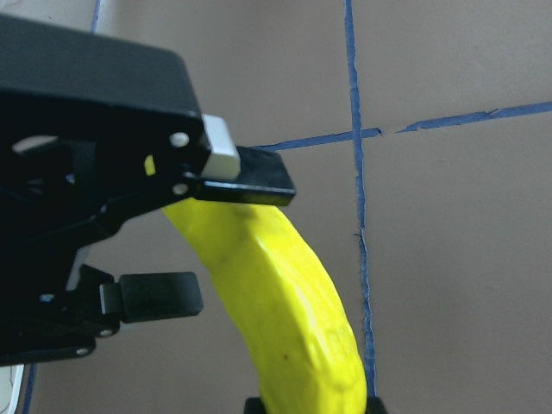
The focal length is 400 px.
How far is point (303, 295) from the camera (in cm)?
12.8
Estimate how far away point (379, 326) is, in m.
0.364
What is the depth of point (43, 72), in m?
0.089
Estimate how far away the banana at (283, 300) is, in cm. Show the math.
True span: about 3.7 cm
Endpoints: (235, 325), (329, 277)
Span in pixels = sqrt((329 - 235)^2 + (325 - 277)^2) = 106 px
Depth = focal length * true span / span in pixels = 400 * 3.7 / 106 = 14.0 cm
